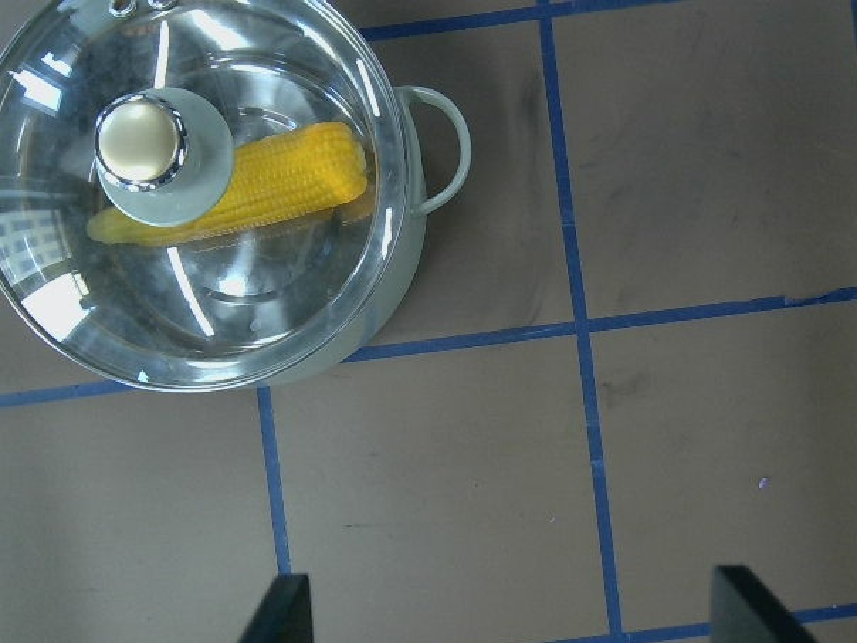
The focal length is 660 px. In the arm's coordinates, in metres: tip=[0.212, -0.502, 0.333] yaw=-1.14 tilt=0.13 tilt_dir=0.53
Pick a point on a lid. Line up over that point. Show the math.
Lid: at (185, 312)
Spot straight below the gripper: (481, 436)
Gap right in the picture ≈ -0.186 m
Gap up in the picture ≈ 0.090 m
Picture right, in the arm's axes = (cos(yaw), sin(yaw)) = (cos(-1.14), sin(-1.14)) = (0.418, -0.909)
Picture up, in the arm's axes = (-sin(yaw), cos(yaw)) = (0.909, 0.418)
Move = gap right × picture right + gap up × picture up = -0.186 × (0.418, -0.909) + 0.090 × (0.909, 0.418) = (0.004, 0.207) m
New position = tip + move = (0.212, -0.502) + (0.004, 0.207) = (0.216, -0.295) m
Distance to move = √(0.004² + 0.207²) = 0.207 m
Lined up already (within 0.02 m)? 0.207 ≥ 0.02, so no
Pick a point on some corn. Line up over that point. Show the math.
Corn: at (304, 171)
Spot straight below the gripper: (481, 436)
Gap right in the picture ≈ -0.105 m
Gap up in the picture ≈ 0.172 m
Picture right, in the arm's axes = (cos(yaw), sin(yaw)) = (cos(-1.14), sin(-1.14)) = (0.418, -0.909)
Picture up, in the arm's axes = (-sin(yaw), cos(yaw)) = (0.909, 0.418)
Move = gap right × picture right + gap up × picture up = -0.105 × (0.418, -0.909) + 0.172 × (0.909, 0.418) = (0.112, 0.167) m
New position = tip + move = (0.212, -0.502) + (0.112, 0.167) = (0.324, -0.335) m
Distance to move = √(0.112² + 0.167²) = 0.201 m
Lined up already (within 0.02 m)? 0.201 ≥ 0.02, so no
